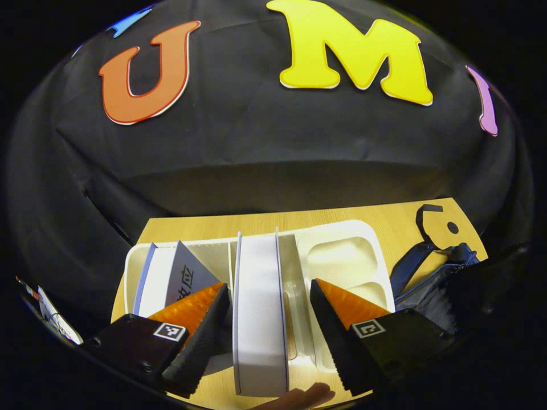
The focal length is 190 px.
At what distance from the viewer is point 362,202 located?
45.6 centimetres

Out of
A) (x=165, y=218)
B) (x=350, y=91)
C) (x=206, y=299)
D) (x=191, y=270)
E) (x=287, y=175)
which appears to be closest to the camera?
(x=206, y=299)

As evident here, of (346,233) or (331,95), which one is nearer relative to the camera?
(346,233)

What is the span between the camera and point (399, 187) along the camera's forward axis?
0.404 m

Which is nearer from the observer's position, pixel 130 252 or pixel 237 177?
pixel 130 252

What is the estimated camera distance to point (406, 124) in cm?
27.0

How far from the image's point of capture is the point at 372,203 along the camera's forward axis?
460mm

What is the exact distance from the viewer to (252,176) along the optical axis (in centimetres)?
38.6

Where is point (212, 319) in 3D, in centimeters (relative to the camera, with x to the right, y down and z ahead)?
(-3.8, 8.1, 8.6)

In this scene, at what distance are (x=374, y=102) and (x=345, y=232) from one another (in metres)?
0.289

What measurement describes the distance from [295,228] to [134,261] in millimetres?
358

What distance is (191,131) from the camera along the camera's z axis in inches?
12.18

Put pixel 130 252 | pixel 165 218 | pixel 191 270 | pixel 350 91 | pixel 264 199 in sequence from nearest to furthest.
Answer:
pixel 191 270 → pixel 130 252 → pixel 350 91 → pixel 264 199 → pixel 165 218

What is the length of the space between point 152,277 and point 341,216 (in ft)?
1.450

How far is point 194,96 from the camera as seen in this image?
0.258m

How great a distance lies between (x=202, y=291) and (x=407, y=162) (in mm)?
479

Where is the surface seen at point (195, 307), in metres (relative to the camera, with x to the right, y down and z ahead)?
(-0.051, 0.077, 0.093)

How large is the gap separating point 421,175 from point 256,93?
1.537 ft

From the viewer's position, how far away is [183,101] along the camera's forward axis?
0.855 ft

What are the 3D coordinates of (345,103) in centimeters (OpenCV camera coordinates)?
(13.4, -21.3, 26.7)

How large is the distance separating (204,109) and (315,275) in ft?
1.176

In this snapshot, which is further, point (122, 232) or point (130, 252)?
point (122, 232)

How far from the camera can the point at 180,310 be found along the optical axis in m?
0.085
